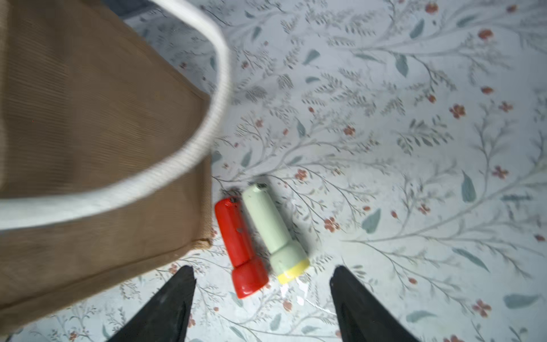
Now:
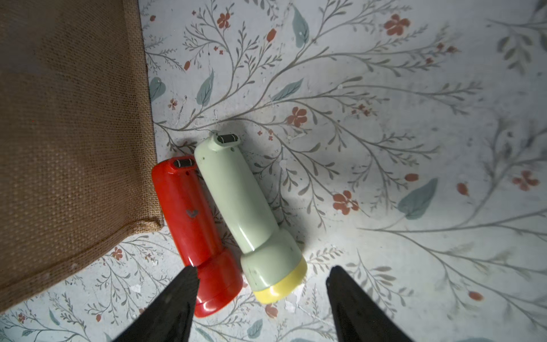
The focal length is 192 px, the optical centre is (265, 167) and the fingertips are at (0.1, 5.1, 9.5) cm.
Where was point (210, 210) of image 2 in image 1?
[248, 230]
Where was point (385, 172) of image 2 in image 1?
[352, 206]
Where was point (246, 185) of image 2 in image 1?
[273, 213]
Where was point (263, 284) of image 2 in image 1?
[284, 269]
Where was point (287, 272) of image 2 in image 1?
[298, 262]
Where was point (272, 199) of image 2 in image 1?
[287, 223]
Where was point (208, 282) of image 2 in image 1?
[246, 274]
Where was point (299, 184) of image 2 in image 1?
[303, 214]
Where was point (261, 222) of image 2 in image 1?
[282, 234]
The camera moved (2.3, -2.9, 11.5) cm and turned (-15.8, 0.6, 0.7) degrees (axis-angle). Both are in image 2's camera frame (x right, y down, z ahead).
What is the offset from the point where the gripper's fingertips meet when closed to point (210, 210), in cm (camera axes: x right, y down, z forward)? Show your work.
Same point in image 1: (248, 230)
Lens distortion: small
With the camera's turn undone = (248, 230) rotated by (15.8, -0.6, -0.7) degrees = (247, 175)
Parallax in x = 247 − 210 = 37 px
Pixels from centre = 247 − 265 = -18 px
Depth = (focal length × move right − pixels from centre × move ahead) / parallax = (192 × 2.3 − (-18) × 11.5) / 37 = (441.6 − (-207)) / 37 = 648.6 / 37 = 17.5 cm
Right of the camera ≈ -5.0 cm
Down from the camera ≈ 3.6 cm
From the fingertips = (right, down, depth) − fingertips = (-5.0, 3.6, 17.5) − (0.1, 5.1, 9.5) = (-5.1, -1.5, 8.0) cm
Is that point where the fingertips would close? no
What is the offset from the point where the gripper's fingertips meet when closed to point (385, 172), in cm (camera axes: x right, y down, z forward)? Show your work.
Same point in image 1: (352, 206)
Lens distortion: small
With the camera's turn undone = (352, 206) rotated by (15.8, -0.6, -0.7) degrees = (348, 151)
Parallax in x = 348 − 385 = -37 px
Pixels from centre = 348 − 265 = 83 px
Depth = (focal length × move right − pixels from centre × move ahead) / parallax = (192 × 2.3 − 83 × 11.5) / (-37) = (441.6 − 954.5) / (-37) = -512.9 / (-37) = 13.9 cm
Right of the camera = (x − centre x) × depth / focal length = (385 − 265) × 13.9 / 192 = 8.7 cm
Down from the camera = (y − centre y) × depth / focal length = (172 − 167) × 13.9 / 192 = 0.4 cm
From the fingertips = (right, down, depth) − fingertips = (8.7, 0.4, 13.9) − (0.1, 5.1, 9.5) = (8.6, -4.7, 4.4) cm
Is that point where the fingertips would close? no
